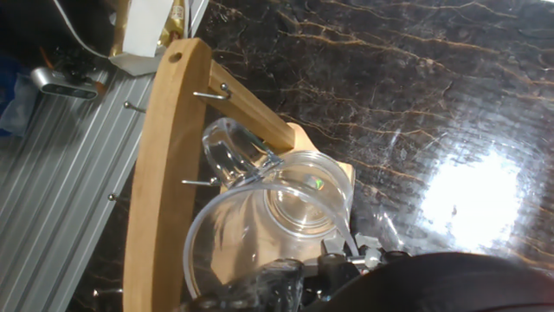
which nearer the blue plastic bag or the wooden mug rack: the wooden mug rack
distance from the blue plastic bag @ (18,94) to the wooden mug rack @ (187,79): 46.8 cm
